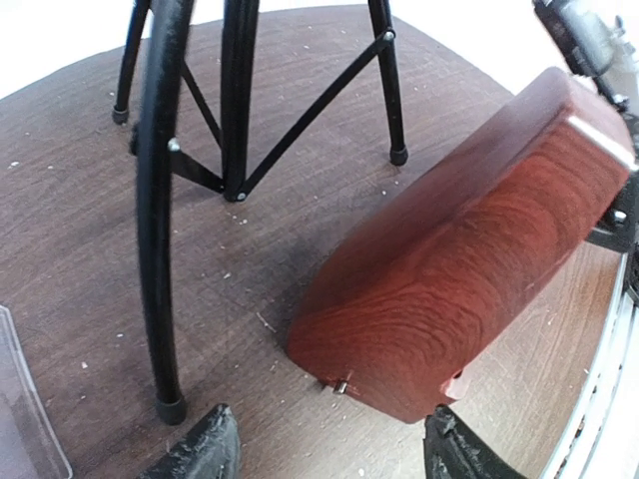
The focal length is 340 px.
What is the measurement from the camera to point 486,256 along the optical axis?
0.303ft

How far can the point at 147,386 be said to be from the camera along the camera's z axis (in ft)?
0.59

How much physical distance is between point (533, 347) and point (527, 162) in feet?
0.82

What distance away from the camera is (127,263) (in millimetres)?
217

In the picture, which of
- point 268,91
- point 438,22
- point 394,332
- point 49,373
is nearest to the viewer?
point 394,332

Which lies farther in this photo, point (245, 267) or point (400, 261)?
point (245, 267)

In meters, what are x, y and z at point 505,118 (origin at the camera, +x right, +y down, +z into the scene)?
(0.057, -0.042, 0.092)

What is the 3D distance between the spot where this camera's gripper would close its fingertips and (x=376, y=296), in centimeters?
5.2

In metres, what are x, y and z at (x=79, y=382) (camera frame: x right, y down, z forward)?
(-0.162, 0.087, 0.166)

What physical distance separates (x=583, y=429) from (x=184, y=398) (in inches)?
13.03

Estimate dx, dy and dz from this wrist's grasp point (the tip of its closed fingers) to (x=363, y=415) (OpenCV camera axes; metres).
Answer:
(0.022, 0.055, 0.107)

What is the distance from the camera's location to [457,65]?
0.53 metres

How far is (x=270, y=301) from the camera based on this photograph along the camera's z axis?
0.23m

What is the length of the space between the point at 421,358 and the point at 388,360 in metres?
0.02

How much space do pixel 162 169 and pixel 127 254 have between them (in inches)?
6.24

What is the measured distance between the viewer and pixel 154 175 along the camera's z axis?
0.317 ft

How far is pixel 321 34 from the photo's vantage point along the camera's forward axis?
475 mm

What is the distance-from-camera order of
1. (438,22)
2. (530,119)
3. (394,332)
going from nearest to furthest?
(530,119) < (394,332) < (438,22)

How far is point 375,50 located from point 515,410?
11.12 inches

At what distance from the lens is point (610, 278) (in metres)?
0.33

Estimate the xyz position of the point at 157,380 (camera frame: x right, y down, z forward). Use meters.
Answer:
(-0.087, 0.066, 0.147)

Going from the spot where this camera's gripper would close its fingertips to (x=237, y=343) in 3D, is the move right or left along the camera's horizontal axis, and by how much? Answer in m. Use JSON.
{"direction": "left", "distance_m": 0.060}

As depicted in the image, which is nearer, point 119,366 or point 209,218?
point 119,366

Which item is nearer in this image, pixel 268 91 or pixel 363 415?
pixel 363 415

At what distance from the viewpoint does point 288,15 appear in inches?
19.81

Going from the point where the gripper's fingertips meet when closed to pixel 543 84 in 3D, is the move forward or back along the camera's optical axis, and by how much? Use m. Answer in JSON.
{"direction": "back", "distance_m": 0.017}

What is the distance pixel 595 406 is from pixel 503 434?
12.9cm
